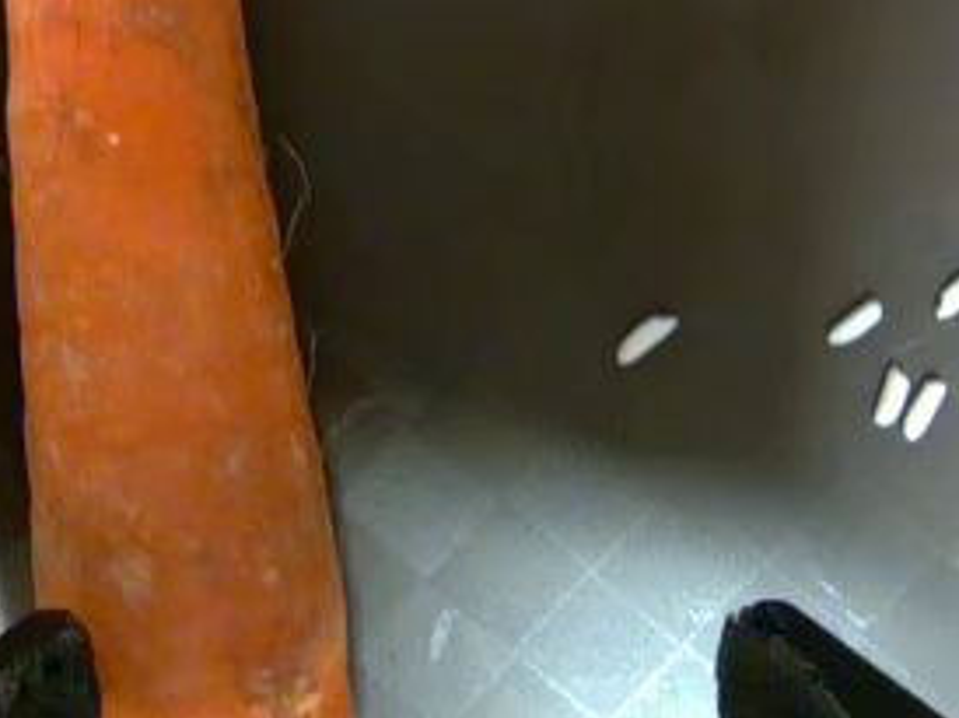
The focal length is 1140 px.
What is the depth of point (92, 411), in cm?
9.6
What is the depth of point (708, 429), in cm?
11.4
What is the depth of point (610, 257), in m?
0.113
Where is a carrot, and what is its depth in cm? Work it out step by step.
Position in the image: (180, 516)
Edges: (18, 286), (277, 243)
Apparent size = √((277 − 18)² + (286 − 243)²) = 263 px
Actual size ≈ 2.3 cm
Distance = focal length × actual size / apparent size = 1140 × 2.3 / 263 = 10.0 cm
